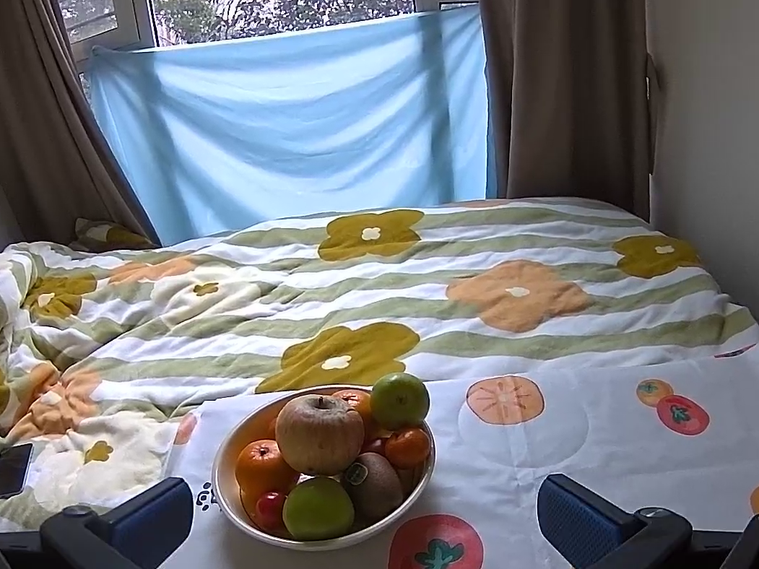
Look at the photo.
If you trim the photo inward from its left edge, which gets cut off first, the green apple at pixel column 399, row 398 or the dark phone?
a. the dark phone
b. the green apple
a. the dark phone

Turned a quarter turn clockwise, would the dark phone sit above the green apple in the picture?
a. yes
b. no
a. yes

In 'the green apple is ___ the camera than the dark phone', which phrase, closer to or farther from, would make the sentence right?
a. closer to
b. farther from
a. closer to

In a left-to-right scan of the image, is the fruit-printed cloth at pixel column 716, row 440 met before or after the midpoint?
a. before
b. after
b. after

